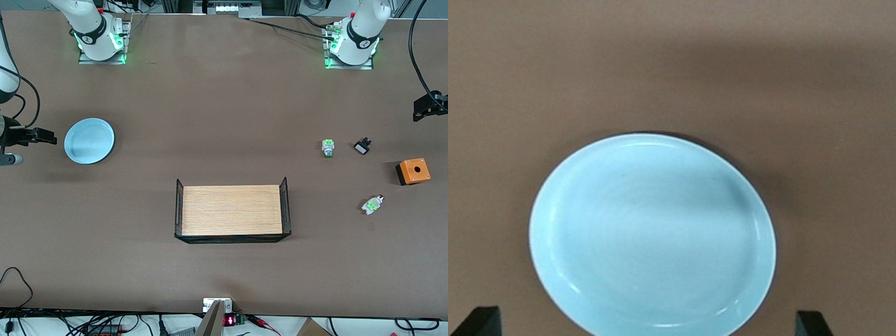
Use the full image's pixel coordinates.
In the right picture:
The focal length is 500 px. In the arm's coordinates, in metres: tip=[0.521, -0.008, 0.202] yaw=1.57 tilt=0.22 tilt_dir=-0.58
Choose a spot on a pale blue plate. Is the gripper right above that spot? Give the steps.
Pale blue plate: pixel (652, 243)
Spot straight below the gripper: (701, 140)
Error right in the picture ≈ -0.038 m
Error up in the picture ≈ -0.084 m
Picture right, in the arm's axes = (cos(yaw), sin(yaw)) = (cos(1.57), sin(1.57)) = (0.001, 1.000)
Picture up, in the arm's axes = (-sin(yaw), cos(yaw)) = (-1.000, 0.001)
Move = error right * picture right + error up * picture up = -0.038 * (0.001, 1.000) + (-0.084) * (-1.000, 0.001) = (0.084, -0.038) m
New position = tip + move = (0.521, -0.008) + (0.084, -0.038) = (0.605, -0.046) m
Length of the move = sqrt(0.084^2 + (-0.038)^2) = 0.092 m
Lined up (within 0.02 m)? 0.092 >= 0.02, so no
